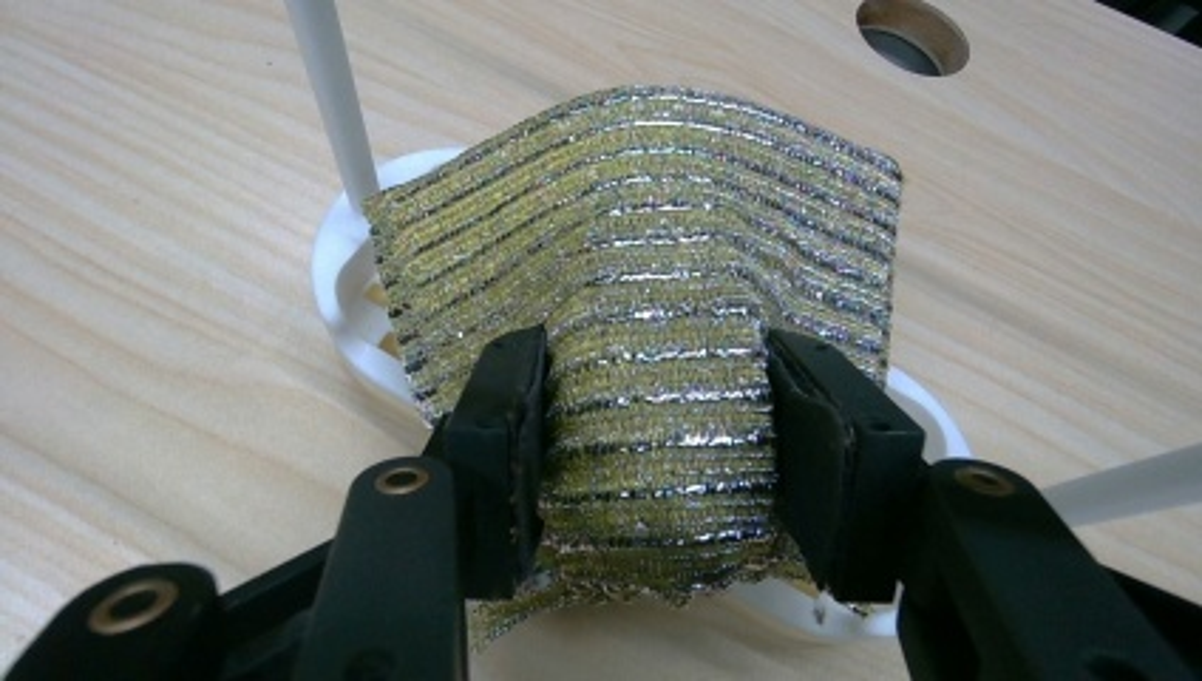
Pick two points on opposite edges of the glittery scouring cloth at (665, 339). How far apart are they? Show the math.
Actual span ≈ 8.8 cm
Edges: (611, 92), (719, 586)
Span in pixels = √((719 - 611)² + (586 - 92)²) = 506 px
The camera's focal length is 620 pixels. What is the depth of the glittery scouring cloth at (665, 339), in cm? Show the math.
Depth = focal length · actual span / span in pixels = 620 · 8.8 / 506 = 10.8 cm
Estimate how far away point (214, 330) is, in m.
0.157
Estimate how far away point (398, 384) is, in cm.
14.4
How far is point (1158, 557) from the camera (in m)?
0.170
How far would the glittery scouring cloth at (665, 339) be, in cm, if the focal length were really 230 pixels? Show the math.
Depth = focal length · actual span / span in pixels = 230 · 8.8 / 506 = 4.0 cm
